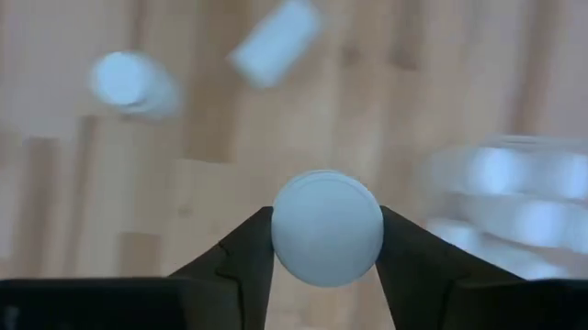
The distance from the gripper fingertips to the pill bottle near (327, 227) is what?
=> 1.8cm.
